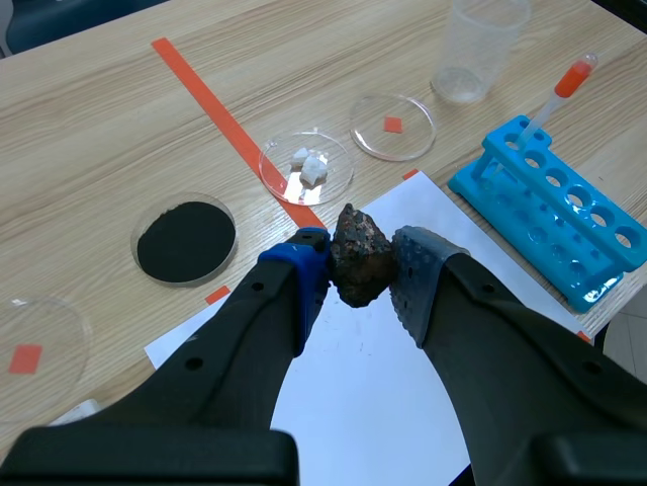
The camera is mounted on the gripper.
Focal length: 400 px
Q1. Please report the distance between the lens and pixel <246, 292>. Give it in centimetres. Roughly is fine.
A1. Approx. 10 centimetres

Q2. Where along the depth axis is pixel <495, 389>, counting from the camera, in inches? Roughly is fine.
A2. Approx. 4 inches

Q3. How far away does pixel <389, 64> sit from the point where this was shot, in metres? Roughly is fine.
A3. Approx. 0.47 metres

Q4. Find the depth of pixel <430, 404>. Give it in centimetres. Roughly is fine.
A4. Approx. 29 centimetres

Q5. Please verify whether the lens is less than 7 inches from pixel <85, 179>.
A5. No

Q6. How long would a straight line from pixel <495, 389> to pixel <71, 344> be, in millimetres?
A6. Approx. 313 millimetres

